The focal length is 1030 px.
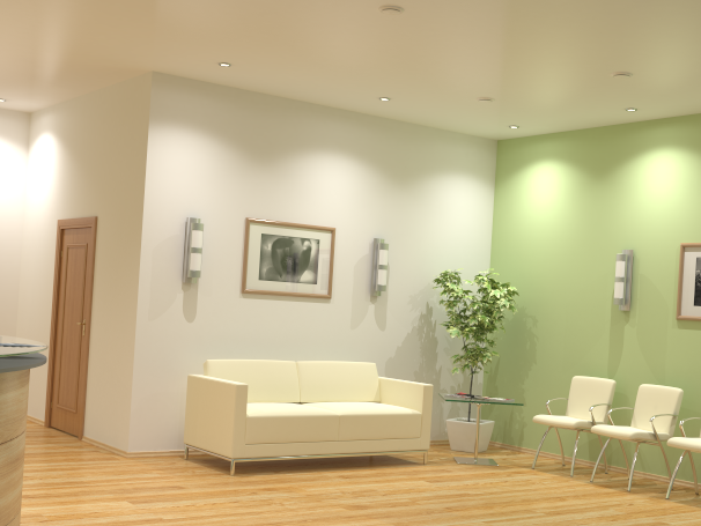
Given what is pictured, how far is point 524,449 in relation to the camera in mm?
10631

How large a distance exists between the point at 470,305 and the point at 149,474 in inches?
151

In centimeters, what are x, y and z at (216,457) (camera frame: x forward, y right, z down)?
(848, -110, 161)

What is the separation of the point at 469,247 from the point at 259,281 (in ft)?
8.65

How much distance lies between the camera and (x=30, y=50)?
8.52 metres

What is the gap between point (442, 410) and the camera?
10904mm

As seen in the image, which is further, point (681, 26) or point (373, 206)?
point (373, 206)

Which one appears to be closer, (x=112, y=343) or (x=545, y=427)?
(x=112, y=343)

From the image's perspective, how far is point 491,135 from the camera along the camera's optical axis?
36.4ft

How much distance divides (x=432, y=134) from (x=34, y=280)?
4536mm

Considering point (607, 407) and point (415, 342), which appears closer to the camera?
point (607, 407)

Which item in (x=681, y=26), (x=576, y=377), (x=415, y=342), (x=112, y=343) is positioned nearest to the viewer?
(x=681, y=26)

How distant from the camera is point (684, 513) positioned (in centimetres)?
768

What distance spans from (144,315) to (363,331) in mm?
2366

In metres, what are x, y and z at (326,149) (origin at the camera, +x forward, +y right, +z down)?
(10.04, -0.23, -1.10)

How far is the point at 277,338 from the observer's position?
9715 millimetres

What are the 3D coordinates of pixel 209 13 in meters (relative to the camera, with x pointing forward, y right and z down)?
(7.05, -0.95, -1.69)

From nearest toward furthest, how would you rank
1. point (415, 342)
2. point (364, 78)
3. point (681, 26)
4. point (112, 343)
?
point (681, 26), point (364, 78), point (112, 343), point (415, 342)

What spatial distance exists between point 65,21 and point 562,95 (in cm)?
411

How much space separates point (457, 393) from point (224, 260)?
2596 mm

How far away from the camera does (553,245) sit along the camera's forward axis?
415 inches

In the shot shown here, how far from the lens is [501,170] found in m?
11.3

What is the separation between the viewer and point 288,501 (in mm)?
7325
